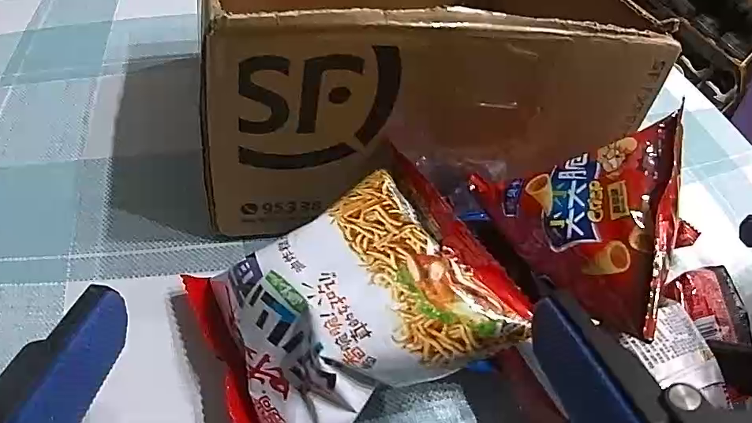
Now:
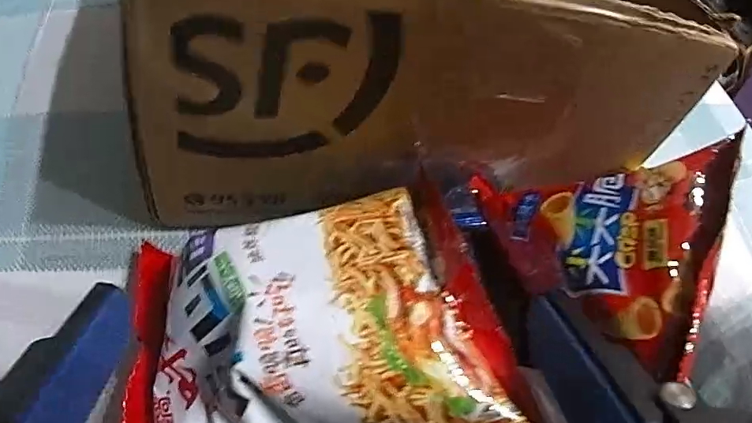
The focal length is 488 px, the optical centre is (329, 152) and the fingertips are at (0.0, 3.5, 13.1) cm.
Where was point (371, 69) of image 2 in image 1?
[380, 90]
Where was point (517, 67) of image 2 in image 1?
[490, 80]
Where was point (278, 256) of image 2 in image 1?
[315, 260]
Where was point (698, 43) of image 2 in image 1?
[640, 45]
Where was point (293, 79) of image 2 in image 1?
[325, 100]
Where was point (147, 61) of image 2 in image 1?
[220, 92]
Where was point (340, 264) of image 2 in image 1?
[363, 251]
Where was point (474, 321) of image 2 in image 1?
[473, 262]
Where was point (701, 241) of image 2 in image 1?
[656, 191]
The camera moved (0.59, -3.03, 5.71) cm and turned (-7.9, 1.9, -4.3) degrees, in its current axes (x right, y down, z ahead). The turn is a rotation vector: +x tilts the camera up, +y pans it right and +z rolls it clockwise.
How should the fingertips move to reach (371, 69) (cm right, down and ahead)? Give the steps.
In image 1: (380, 90)
Lens distortion: small
Without the rotation = (380, 90) rotated by (7.9, -1.9, 4.3) degrees = (372, 24)
Parallax in y = 24 - 69 = -45 px
Pixels from centre = 24 - 152 = -128 px
Depth = (focal length * move down - pixels from centre * move ahead) / parallax = (488 * (-3.03) - (-128) * 5.71) / (-45) = (-1478.64 - (-730.88)) / (-45) = -747.76 / (-45) = 16.6 cm
Right of the camera = (x - centre x) * depth / focal length = (371 - 329) * 16.6 / 488 = 1.4 cm
Down from the camera = (y - centre y) * depth / focal length = (69 - 152) * 16.6 / 488 = -2.8 cm
From the fingertips = (right, down, depth) - fingertips = (1.4, -2.8, 16.6) - (0.0, 3.5, 13.1) = (1.4, -6.3, 3.5) cm
Between the fingers? no
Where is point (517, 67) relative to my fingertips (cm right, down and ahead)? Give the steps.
In image 1: (490, 80)
Lens distortion: small
Without the rotation = (490, 80) rotated by (7.9, -1.9, 4.3) degrees = (484, 23)
Parallax in y = 23 - 67 = -44 px
Pixels from centre = 23 - 152 = -129 px
Depth = (focal length * move down - pixels from centre * move ahead) / parallax = (488 * (-3.03) - (-129) * 5.71) / (-44) = (-1478.64 - (-736.59)) / (-44) = -742.05 / (-44) = 16.9 cm
Right of the camera ≈ 6.9 cm
Down from the camera ≈ -3.1 cm
From the fingertips = (right, down, depth) - fingertips = (6.9, -3.1, 16.9) - (0.0, 3.5, 13.1) = (6.9, -6.6, 3.8) cm
Between the fingers? no
